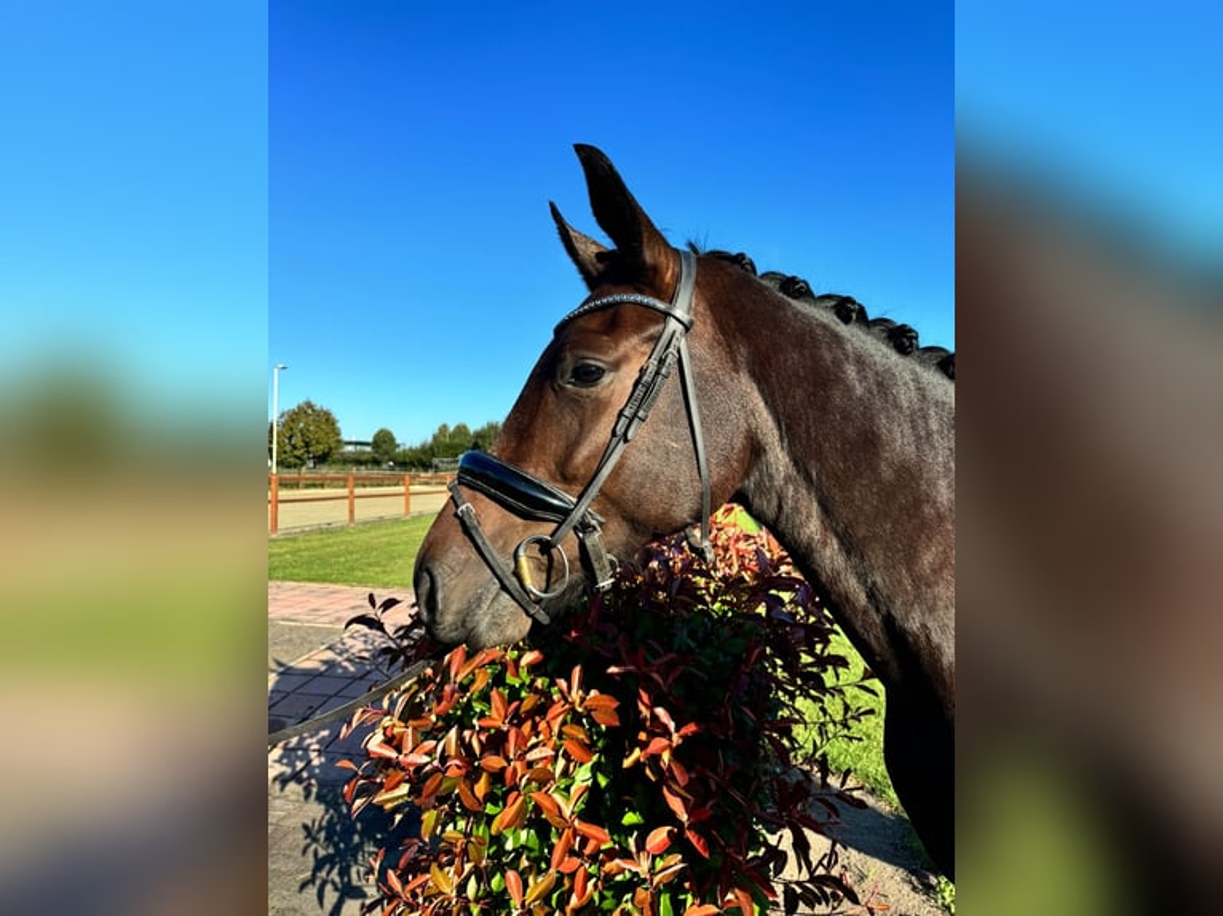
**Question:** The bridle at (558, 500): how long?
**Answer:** 60.0 cm

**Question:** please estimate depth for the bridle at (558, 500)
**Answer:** 113.4 cm

